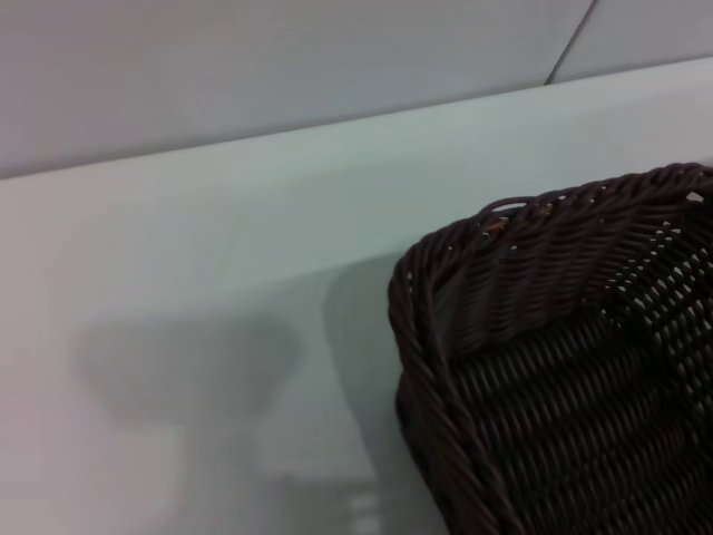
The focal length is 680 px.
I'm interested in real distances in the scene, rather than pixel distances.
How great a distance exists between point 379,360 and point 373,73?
0.651ft

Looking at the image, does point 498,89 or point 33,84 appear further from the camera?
point 498,89

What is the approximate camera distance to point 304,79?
446mm

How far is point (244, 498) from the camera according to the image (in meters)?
0.358

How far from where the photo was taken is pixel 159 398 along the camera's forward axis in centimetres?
37.6

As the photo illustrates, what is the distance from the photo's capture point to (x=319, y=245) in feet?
1.435

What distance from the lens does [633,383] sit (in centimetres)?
42.0

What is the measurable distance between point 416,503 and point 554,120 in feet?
1.010

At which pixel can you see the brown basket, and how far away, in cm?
[557,369], 41.5 cm

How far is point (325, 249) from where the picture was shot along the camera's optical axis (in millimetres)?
437

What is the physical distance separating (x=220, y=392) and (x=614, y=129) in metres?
0.357

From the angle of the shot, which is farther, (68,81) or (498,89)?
(498,89)

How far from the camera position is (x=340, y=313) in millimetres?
416

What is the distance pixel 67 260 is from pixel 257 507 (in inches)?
7.27

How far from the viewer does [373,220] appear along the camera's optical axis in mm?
453

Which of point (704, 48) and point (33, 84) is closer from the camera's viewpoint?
point (33, 84)

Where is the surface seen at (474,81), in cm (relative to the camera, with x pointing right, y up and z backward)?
(9.4, 14.2, -51.3)

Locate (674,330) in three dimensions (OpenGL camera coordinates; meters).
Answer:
(0.200, -0.037, -0.421)
